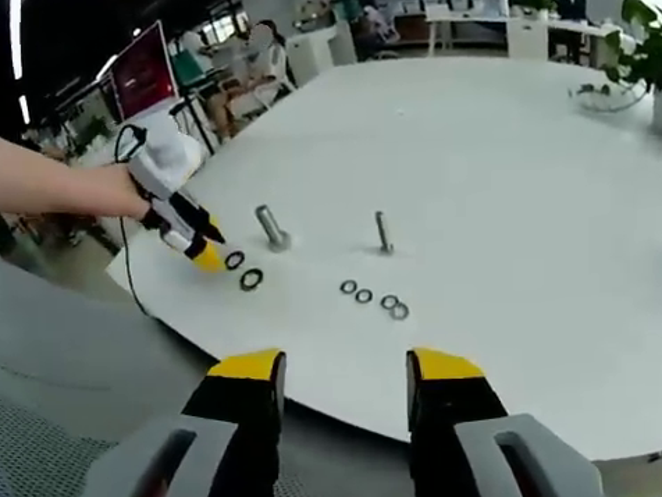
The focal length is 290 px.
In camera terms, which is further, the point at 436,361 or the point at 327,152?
the point at 327,152

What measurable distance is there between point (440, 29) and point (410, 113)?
4.878 meters

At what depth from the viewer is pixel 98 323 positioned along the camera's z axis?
0.405 m

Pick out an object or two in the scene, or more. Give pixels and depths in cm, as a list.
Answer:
- thick stud [273,226]: 38.2 cm

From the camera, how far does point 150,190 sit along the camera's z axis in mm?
280

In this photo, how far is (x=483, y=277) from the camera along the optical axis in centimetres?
28.7

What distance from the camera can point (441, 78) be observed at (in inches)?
28.76

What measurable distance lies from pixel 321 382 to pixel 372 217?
0.229 metres

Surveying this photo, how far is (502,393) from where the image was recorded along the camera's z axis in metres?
0.202

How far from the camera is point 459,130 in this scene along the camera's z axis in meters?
0.498

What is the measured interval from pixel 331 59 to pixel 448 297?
14.134 ft

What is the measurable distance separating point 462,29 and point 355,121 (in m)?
5.015

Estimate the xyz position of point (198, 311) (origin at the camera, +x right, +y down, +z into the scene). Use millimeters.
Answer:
(-181, 88, 369)

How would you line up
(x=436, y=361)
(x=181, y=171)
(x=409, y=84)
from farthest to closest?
(x=409, y=84), (x=181, y=171), (x=436, y=361)

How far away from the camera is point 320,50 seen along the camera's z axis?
324.4cm

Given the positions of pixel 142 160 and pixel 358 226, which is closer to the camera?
pixel 142 160

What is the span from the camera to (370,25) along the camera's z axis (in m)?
3.424

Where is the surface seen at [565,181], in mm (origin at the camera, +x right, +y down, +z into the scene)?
(353, -92, 332)
